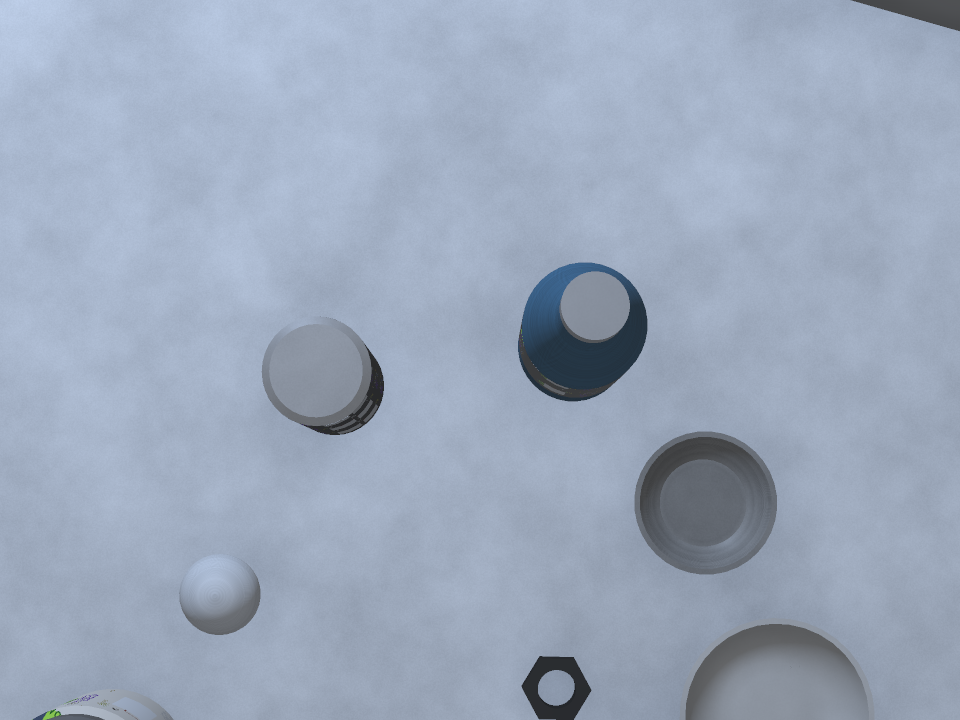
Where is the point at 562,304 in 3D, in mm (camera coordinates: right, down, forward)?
(36, -24, 905)

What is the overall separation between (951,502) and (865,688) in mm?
114

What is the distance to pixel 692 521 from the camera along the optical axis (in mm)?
1125

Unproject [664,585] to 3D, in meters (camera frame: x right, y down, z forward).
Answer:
(0.100, 0.122, 1.126)

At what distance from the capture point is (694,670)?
1098 mm

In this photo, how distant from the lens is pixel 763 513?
3.665 feet

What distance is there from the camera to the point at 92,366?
113.5cm

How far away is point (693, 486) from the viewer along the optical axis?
1.126 m

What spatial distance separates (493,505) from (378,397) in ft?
0.302

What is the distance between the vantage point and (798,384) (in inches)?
44.64

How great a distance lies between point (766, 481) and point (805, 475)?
0.093 ft

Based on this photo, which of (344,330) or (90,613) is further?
(90,613)

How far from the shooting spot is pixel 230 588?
1086 mm

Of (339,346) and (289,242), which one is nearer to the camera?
(339,346)

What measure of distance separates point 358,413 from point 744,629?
0.788 ft

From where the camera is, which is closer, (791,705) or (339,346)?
(339,346)

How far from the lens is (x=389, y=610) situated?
112.6 cm
